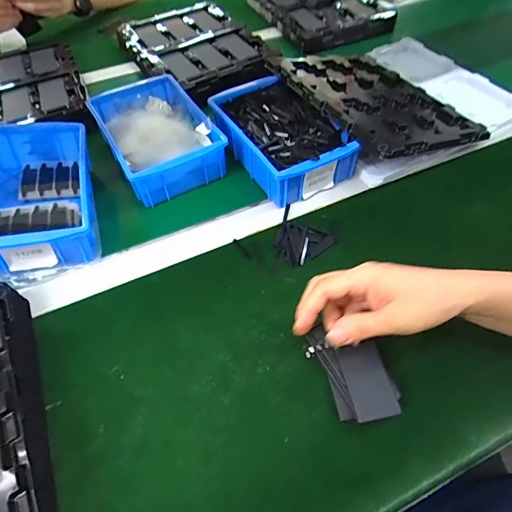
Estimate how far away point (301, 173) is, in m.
0.47
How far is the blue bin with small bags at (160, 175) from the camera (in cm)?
51.2
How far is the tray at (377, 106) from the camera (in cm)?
54.2
